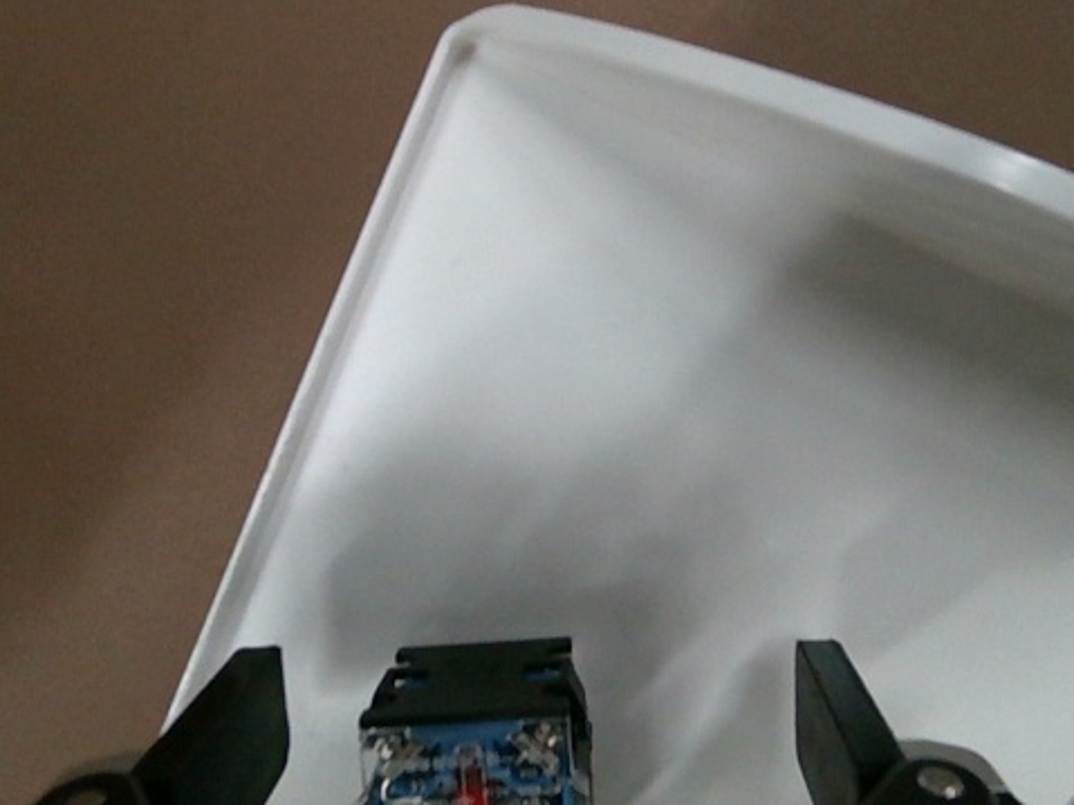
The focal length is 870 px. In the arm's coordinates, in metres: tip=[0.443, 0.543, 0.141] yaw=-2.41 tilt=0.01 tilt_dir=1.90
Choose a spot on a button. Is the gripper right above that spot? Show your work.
Button: pixel (474, 779)
Where the gripper would land: (551, 560)
Error right in the image ≈ -0.013 m
Error up in the image ≈ -0.027 m
Image right, in the arm's axes = (cos(yaw), sin(yaw)) = (cos(-2.41), sin(-2.41)) = (-0.744, -0.668)
Image up, in the arm's axes = (-sin(yaw), cos(yaw)) = (0.668, -0.744)
Move = error right × image right + error up × image up = -0.013 × (-0.744, -0.668) + (-0.027) × (0.668, -0.744) = (-0.008, 0.029) m
Goal = tip + move = (0.443, 0.543) + (-0.008, 0.029) = (0.435, 0.572) m
Distance to move = √((-0.008)² + 0.029²) = 0.030 m
Lined up (within 0.02 m)? 0.030 ≥ 0.02, so no
